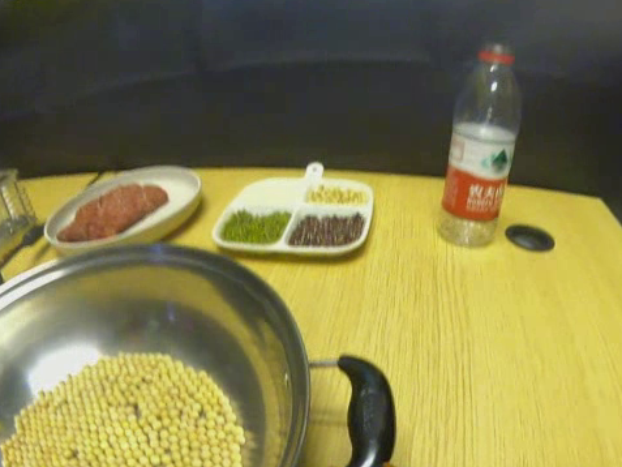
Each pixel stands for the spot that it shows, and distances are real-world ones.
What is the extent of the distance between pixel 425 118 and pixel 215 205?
29.8 centimetres

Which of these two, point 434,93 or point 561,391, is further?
point 434,93

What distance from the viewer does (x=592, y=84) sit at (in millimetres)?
419

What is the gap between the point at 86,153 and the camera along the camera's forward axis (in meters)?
0.672

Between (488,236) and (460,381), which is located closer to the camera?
(460,381)

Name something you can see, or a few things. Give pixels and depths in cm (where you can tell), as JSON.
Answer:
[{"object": "steel pot", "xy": [99, 343], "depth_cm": 28.3}, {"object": "black side handle", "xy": [367, 402], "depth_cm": 15.3}, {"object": "water bottle", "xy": [479, 149]}]

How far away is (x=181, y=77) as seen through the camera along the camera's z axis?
1.859 ft

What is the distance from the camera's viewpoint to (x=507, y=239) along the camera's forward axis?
412 millimetres

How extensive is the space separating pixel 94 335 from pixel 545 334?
1.164 feet

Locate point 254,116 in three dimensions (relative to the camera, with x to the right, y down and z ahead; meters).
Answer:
(-0.081, -0.191, 0.577)

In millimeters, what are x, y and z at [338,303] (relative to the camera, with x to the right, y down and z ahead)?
(22, 65, 341)

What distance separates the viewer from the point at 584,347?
266mm

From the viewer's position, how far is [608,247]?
39.0cm

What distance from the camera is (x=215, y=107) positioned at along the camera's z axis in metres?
0.582

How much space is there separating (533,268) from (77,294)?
0.406 m

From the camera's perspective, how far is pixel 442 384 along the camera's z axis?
0.835ft

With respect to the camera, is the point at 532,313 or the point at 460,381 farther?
the point at 532,313

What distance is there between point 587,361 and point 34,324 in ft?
1.410
